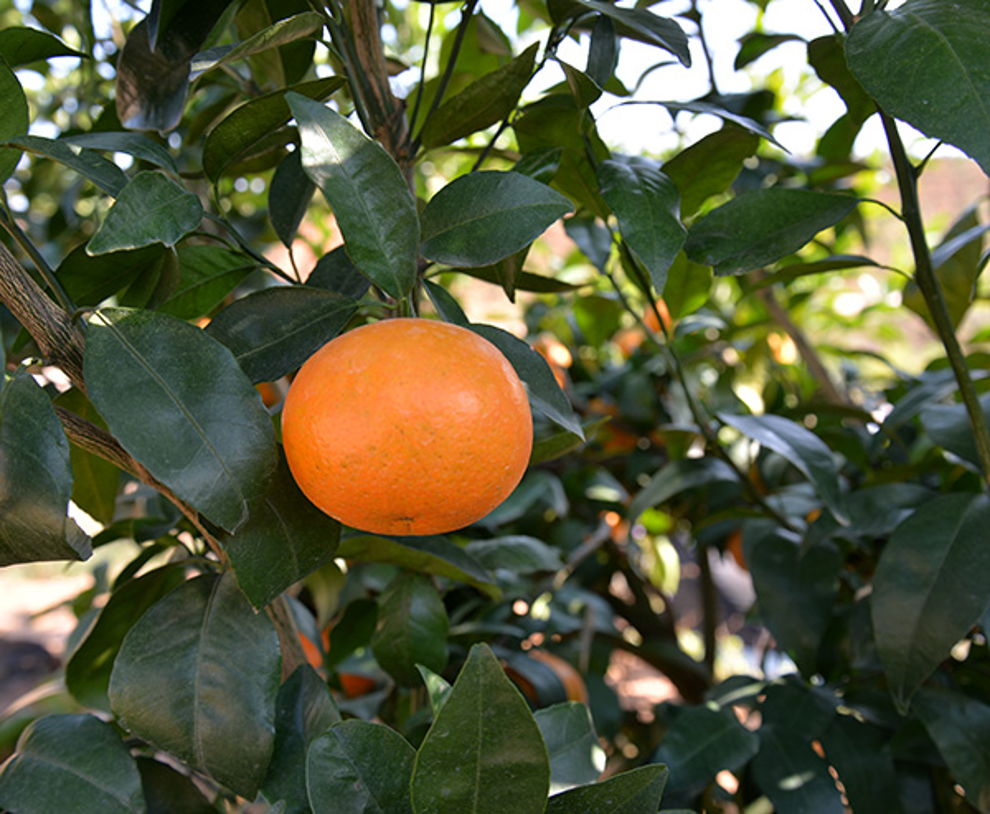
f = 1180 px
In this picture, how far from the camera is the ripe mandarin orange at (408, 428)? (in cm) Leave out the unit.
31.2
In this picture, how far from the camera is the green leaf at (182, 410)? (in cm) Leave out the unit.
30.9
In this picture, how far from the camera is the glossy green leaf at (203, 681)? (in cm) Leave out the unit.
35.4
